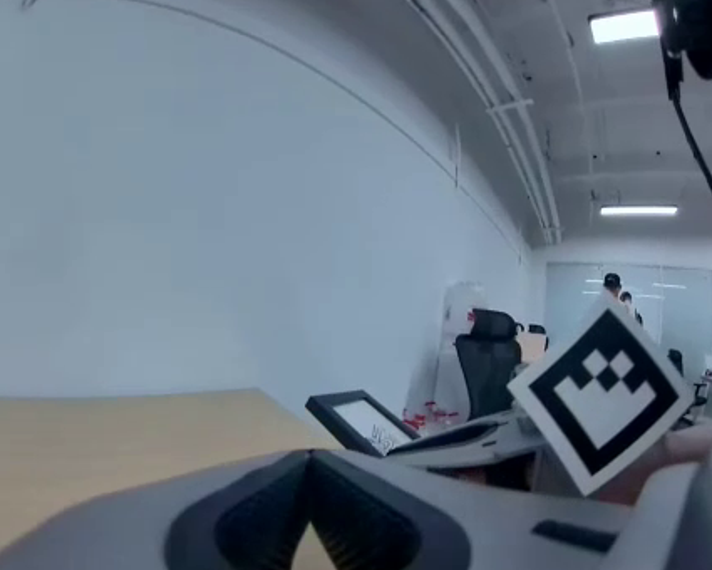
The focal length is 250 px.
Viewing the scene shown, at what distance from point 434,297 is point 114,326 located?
1.542 meters

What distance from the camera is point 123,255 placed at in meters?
0.477

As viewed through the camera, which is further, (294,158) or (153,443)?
(294,158)

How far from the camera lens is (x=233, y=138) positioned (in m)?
0.725

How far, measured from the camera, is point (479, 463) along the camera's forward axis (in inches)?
5.30

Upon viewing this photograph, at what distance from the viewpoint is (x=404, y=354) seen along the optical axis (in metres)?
1.299

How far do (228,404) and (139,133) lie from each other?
0.800 m

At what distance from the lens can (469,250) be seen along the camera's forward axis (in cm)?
199.2

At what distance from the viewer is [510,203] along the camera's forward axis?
3.178 meters

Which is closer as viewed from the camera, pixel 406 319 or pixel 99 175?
pixel 99 175

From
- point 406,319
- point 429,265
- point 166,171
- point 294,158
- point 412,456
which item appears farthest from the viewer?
point 429,265

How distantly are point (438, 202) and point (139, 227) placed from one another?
1622 mm

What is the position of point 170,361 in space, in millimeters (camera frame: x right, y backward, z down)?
(-488, -532, 190)

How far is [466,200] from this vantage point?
2033 mm

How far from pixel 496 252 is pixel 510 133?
1115 millimetres

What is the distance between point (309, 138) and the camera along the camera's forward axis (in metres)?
0.948

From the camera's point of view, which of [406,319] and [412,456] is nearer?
[412,456]

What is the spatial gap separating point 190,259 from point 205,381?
35.2 centimetres

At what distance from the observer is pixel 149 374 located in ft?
1.599

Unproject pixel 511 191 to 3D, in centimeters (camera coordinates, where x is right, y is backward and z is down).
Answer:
(217.1, -335.0, -132.7)

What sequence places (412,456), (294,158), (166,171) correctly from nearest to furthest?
(412,456) < (166,171) < (294,158)

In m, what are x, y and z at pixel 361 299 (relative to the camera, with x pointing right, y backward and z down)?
(0.022, -1.083, 0.059)

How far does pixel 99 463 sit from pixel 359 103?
1608 millimetres
